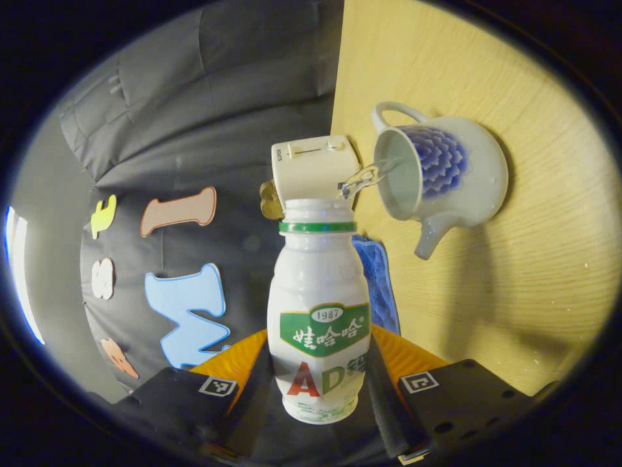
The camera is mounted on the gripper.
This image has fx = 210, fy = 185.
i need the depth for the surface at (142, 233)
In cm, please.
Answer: 58.9 centimeters
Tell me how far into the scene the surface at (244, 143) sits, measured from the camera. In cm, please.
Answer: 67.5 centimeters
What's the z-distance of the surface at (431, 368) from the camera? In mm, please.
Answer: 63 millimeters
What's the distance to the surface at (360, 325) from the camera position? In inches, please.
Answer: 3.6 inches
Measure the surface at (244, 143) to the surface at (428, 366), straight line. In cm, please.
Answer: 81.2 centimeters
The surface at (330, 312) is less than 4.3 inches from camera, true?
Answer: Yes
